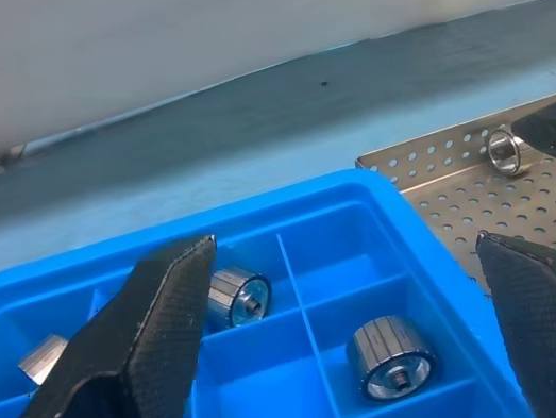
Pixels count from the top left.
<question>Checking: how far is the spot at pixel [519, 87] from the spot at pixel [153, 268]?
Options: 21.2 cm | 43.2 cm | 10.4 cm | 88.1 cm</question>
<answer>43.2 cm</answer>
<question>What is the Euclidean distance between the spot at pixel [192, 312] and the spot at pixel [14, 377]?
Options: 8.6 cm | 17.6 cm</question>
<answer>17.6 cm</answer>
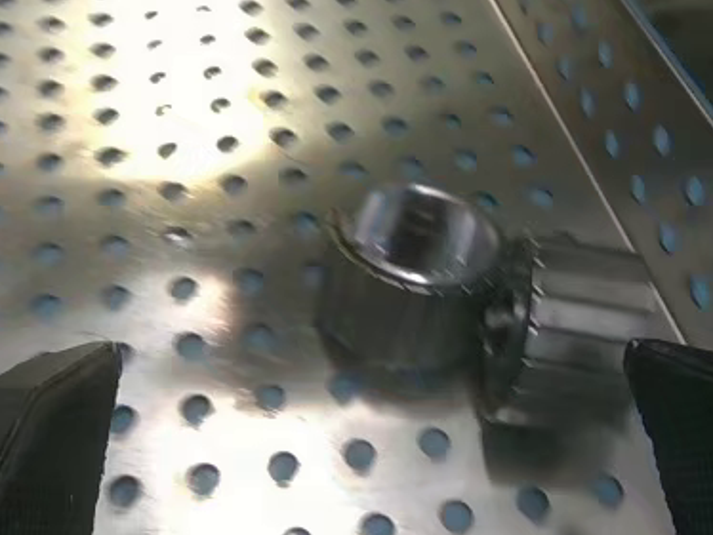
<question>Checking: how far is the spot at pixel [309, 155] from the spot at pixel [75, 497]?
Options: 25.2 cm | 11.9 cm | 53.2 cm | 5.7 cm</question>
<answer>11.9 cm</answer>
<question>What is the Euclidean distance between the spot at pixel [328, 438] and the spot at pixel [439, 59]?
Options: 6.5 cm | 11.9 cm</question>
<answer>11.9 cm</answer>
